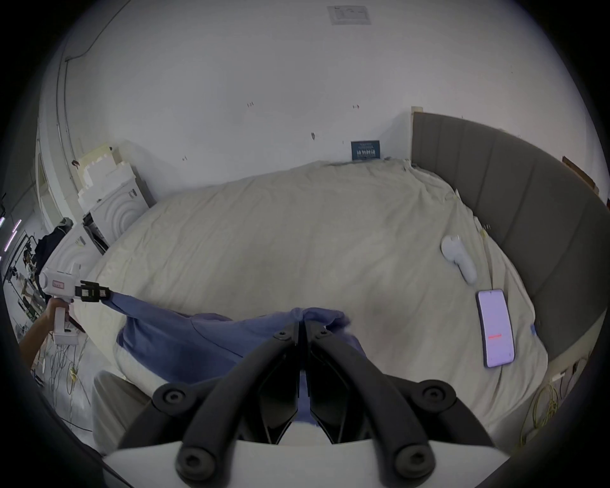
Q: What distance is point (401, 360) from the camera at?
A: Depth: 8.8 inches.
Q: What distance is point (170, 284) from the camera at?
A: Depth: 17.3 inches.
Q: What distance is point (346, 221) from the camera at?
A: Depth: 19.8 inches.
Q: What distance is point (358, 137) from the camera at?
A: Depth: 36.4 inches.
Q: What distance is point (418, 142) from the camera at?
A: Depth: 27.8 inches.
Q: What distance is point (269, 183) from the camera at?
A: Depth: 34.4 inches.
